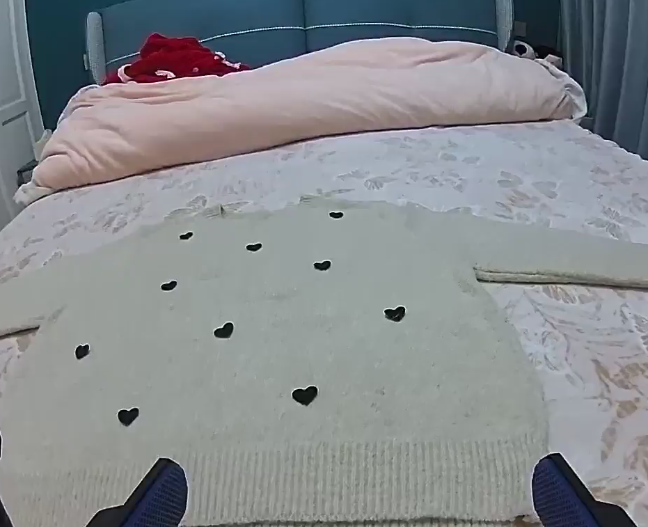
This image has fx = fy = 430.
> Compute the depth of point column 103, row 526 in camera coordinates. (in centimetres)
7.2cm
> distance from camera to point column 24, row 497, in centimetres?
24.4cm
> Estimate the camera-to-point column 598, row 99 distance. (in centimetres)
168.1cm
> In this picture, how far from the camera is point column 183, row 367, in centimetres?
37.2cm
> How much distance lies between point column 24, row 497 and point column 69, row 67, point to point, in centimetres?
225.0cm
